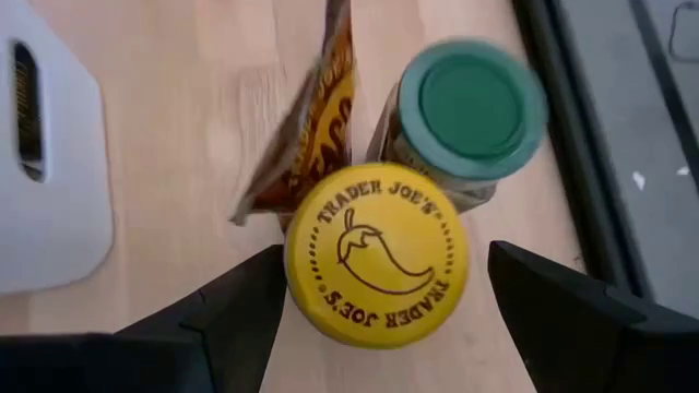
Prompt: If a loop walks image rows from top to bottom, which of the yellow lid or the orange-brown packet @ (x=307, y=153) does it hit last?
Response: The yellow lid.

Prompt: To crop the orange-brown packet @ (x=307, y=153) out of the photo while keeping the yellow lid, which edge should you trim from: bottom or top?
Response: Top.

